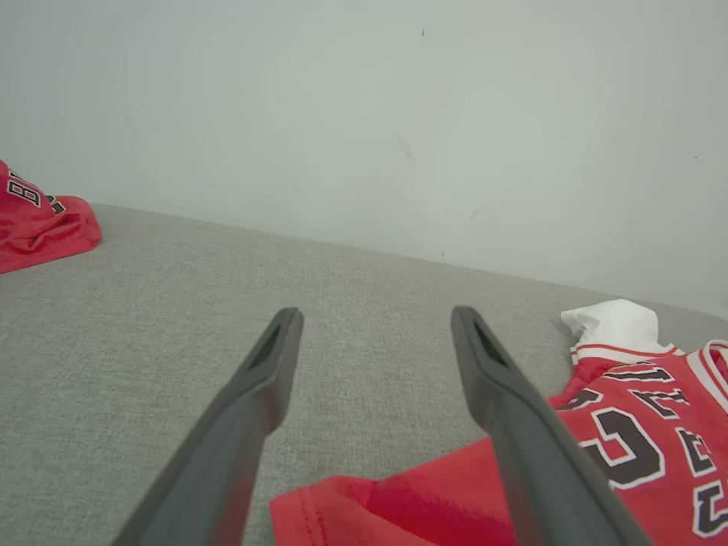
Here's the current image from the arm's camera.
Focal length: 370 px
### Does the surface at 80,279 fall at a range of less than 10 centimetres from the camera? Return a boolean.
false

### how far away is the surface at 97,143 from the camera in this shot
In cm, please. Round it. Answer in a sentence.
The camera sees the surface at 97,143 at a depth of 56 centimetres.

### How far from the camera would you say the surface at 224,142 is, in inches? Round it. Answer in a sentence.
From the viewpoint of this photo, the surface at 224,142 is 23 inches away.

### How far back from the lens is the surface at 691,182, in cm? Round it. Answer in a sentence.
In this image, the depth of the surface at 691,182 is roughly 69 centimetres.

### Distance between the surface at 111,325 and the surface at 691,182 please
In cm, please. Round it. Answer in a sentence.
The surface at 111,325 and the surface at 691,182 are 93 centimetres apart.

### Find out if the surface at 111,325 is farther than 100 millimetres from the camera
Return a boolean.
true

